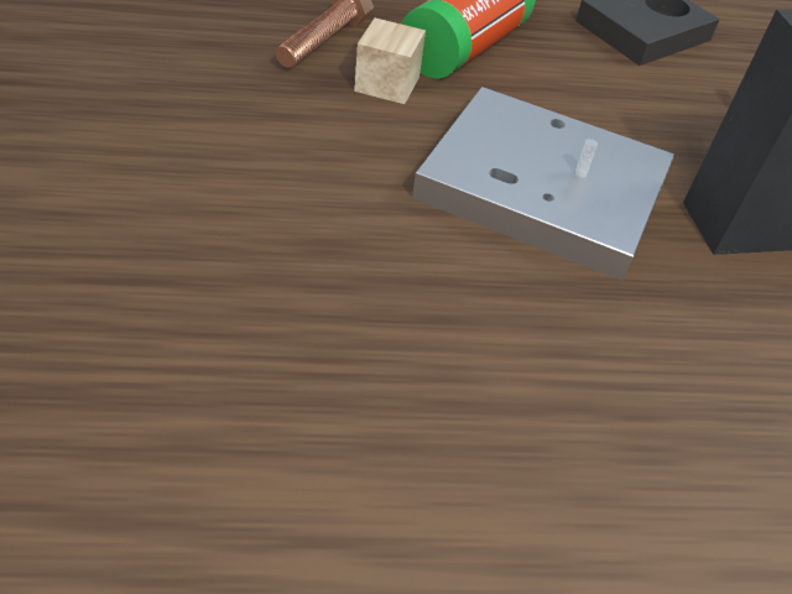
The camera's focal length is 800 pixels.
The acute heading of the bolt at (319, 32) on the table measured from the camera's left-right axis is 61 deg.
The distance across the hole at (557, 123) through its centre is 10 millimeters.
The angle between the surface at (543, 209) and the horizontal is 0 deg.
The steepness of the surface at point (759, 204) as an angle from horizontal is 90 deg.
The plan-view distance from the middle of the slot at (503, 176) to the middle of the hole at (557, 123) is 67 millimeters.
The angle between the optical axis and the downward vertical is 42 deg.
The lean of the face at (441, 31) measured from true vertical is 0 deg.
